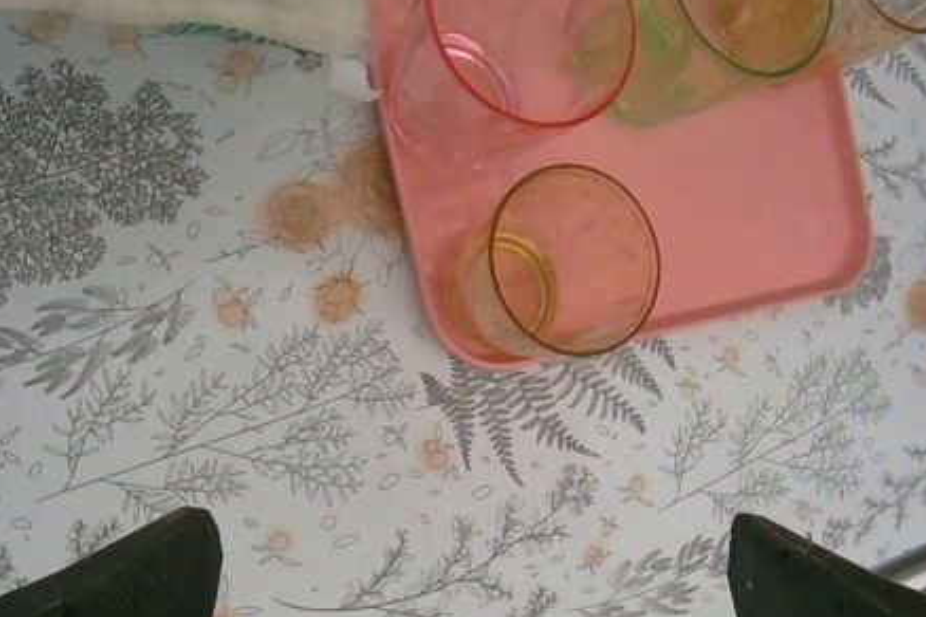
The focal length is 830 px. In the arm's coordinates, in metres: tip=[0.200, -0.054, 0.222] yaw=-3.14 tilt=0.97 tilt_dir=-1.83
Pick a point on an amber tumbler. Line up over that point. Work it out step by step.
Amber tumbler: pixel (573, 260)
Going straight down, the gripper lands at: (293, 493)
Gap right in the image ≈ 0.125 m
Gap up in the image ≈ 0.108 m
Image right, in the arm's axes = (cos(yaw), sin(yaw)) = (cos(-3.14), sin(-3.14)) = (-1.000, -0.002)
Image up, in the arm's axes = (-sin(yaw), cos(yaw)) = (0.002, -1.000)
Move = gap right × image right + gap up × image up = 0.125 × (-1.000, -0.002) + 0.108 × (0.002, -1.000) = (-0.125, -0.108) m
New position = tip + move = (0.200, -0.054) + (-0.125, -0.108) = (0.075, -0.162) m
Distance to move = √((-0.125)² + (-0.108)²) = 0.165 m
Lined up to begin with (within 0.02 m)? 0.165 ≥ 0.02, so no
